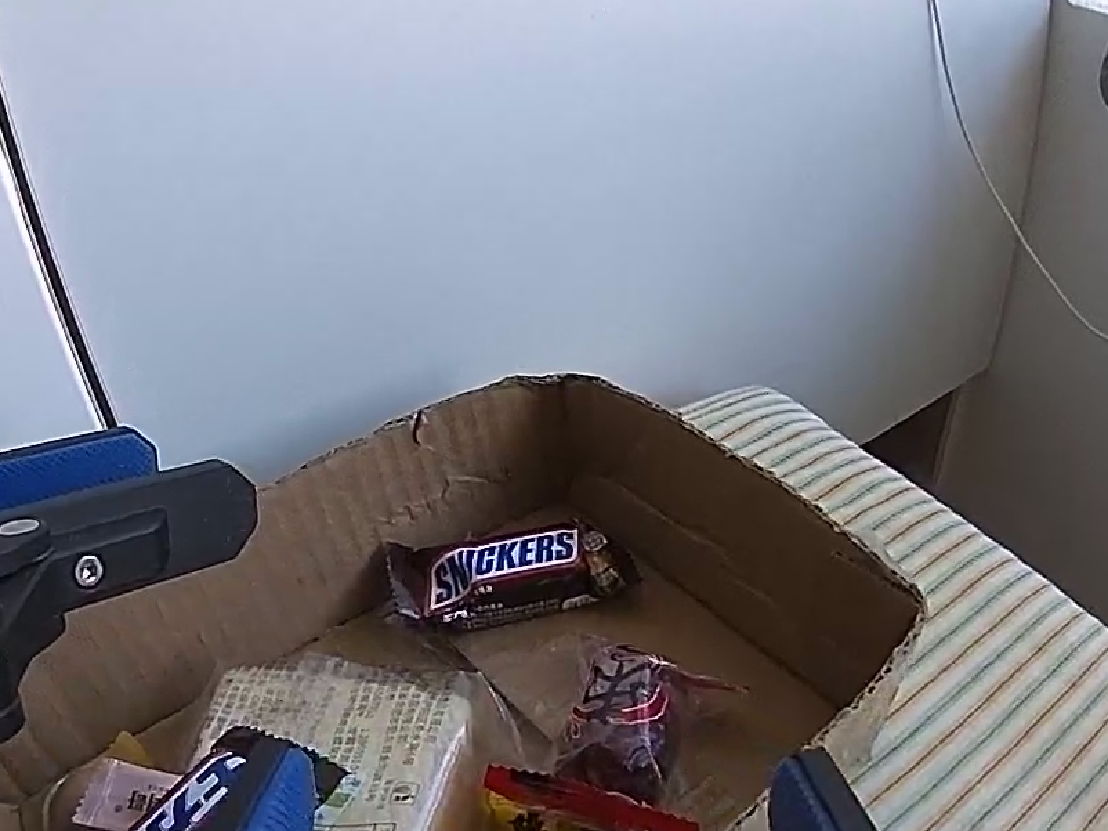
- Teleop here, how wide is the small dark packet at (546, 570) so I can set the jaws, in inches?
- 1.2 inches
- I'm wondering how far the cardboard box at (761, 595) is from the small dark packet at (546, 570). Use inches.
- 2.8 inches
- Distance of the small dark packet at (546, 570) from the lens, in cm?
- 27.7 centimeters
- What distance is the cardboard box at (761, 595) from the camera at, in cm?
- 26.5 centimeters
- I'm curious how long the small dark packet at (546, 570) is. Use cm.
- 8.2 centimeters
